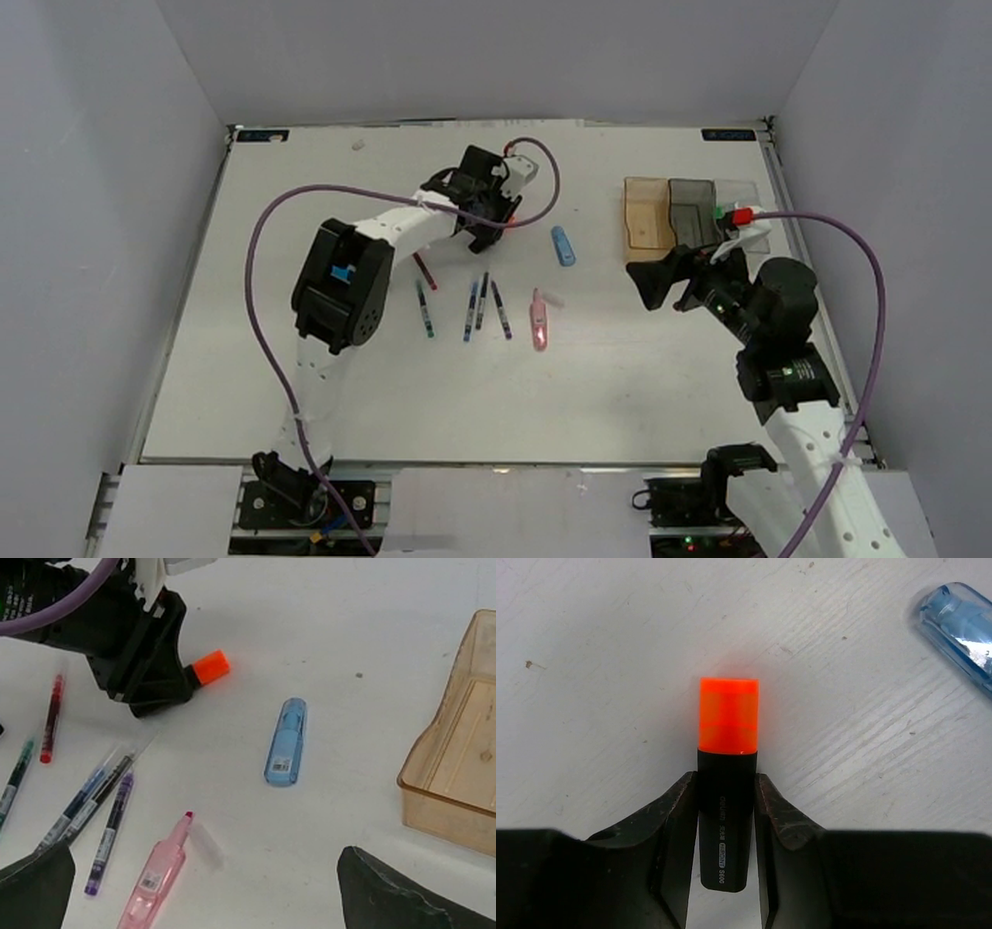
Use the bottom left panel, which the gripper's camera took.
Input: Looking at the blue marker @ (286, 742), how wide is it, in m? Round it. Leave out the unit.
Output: 0.03
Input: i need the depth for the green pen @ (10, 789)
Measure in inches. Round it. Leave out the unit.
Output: 19
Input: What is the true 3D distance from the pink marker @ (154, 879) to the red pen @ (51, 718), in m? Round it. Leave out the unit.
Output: 0.24
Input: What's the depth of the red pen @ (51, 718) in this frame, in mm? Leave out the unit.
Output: 524
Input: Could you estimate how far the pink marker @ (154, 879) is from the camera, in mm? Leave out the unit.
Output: 393
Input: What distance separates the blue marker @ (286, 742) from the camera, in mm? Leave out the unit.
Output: 418
